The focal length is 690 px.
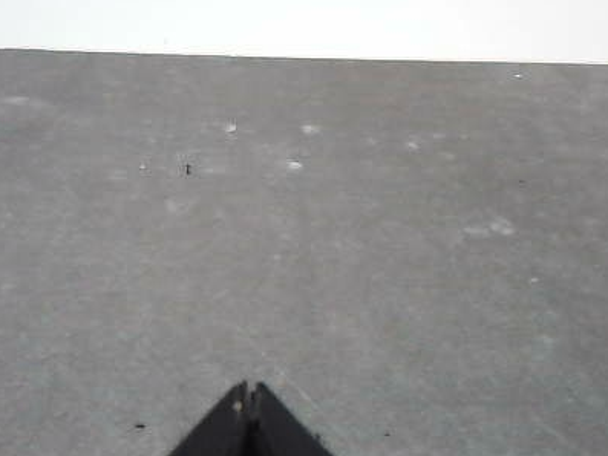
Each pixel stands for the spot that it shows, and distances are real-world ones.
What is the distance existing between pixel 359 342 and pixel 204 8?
47.5 centimetres

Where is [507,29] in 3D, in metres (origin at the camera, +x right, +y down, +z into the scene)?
(0.204, -0.199, 0.735)

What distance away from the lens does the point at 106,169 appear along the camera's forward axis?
476 mm

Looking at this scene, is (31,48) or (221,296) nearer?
(221,296)

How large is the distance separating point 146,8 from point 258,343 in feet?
1.571

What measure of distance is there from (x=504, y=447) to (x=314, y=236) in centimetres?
17.4

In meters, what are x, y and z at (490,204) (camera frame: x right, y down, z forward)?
(0.121, -0.015, 0.466)

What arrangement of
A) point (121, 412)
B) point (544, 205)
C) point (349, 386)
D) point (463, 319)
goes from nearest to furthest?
point (121, 412), point (349, 386), point (463, 319), point (544, 205)

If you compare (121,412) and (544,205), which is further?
(544,205)

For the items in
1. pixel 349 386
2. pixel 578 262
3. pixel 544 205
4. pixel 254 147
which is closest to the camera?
pixel 349 386

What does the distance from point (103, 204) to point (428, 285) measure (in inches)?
8.12

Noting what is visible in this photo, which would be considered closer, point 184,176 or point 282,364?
point 282,364

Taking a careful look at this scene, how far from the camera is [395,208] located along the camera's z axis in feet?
1.487

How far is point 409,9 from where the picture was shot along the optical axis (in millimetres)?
718

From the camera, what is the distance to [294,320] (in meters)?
0.343

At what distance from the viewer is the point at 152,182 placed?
46.4cm

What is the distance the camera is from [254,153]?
51.5 centimetres

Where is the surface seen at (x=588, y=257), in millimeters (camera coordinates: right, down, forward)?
(163, 18, 415)

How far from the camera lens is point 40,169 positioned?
470 mm

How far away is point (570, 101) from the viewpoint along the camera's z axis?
2.138ft

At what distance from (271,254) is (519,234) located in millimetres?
153

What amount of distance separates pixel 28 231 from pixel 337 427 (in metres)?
0.224

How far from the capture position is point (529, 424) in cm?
29.4
